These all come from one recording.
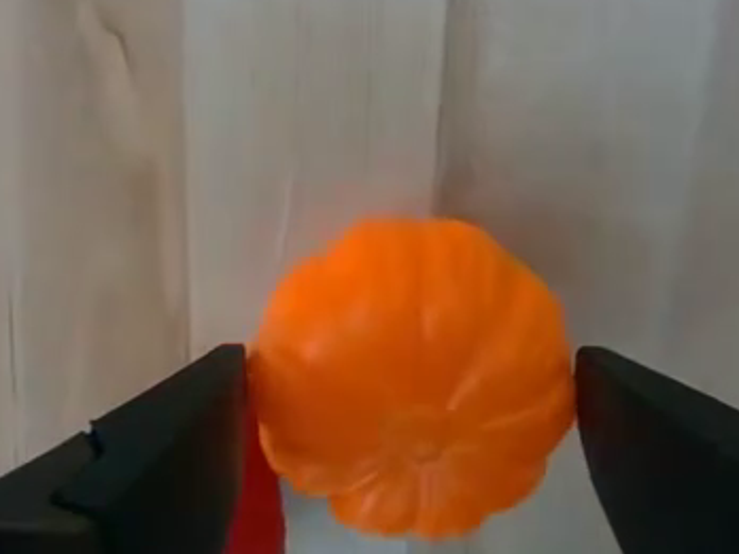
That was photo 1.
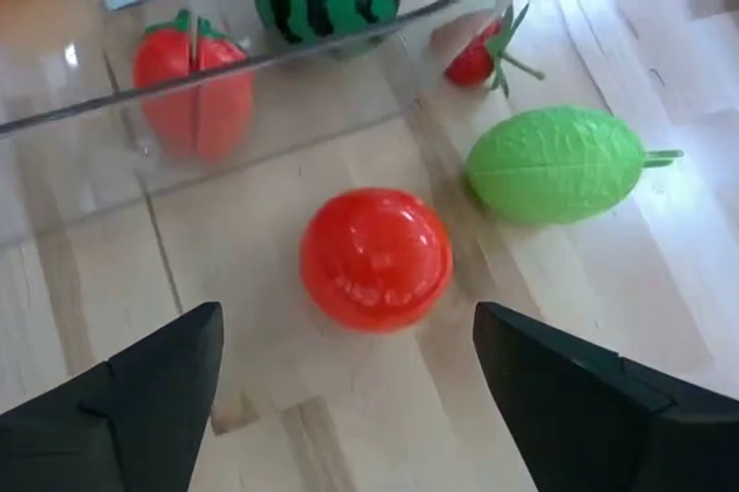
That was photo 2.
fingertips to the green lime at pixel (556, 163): 10.8 centimeters.
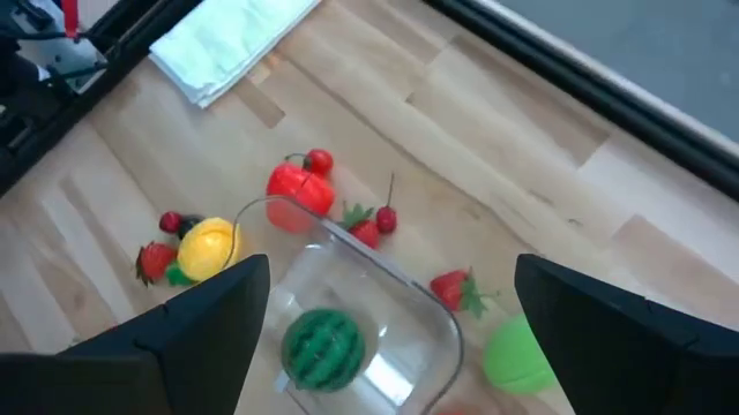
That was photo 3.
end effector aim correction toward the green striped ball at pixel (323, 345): 4.2 centimeters to the left, 13.0 centimeters down.
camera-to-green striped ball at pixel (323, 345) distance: 26.5 centimeters.
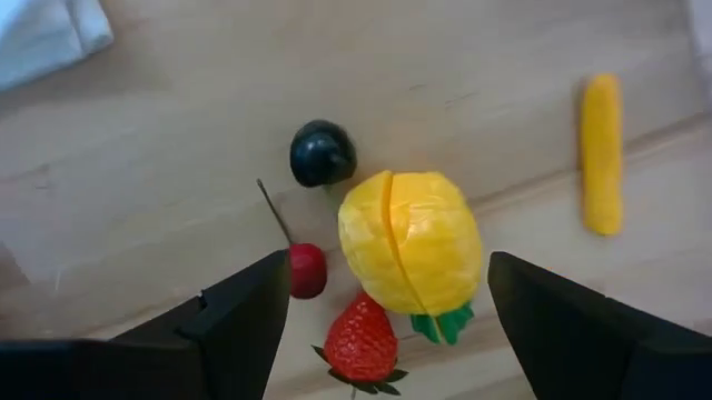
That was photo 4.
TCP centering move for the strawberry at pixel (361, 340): 0.9 centimeters to the left, 4.8 centimeters down.
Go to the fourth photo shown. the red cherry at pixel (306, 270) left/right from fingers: 3.1 centimeters to the left.
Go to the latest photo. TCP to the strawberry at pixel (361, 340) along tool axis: 2.3 centimeters.
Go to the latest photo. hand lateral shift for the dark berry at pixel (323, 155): 2.3 centimeters to the left.
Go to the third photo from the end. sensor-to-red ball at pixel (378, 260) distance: 14.9 centimeters.
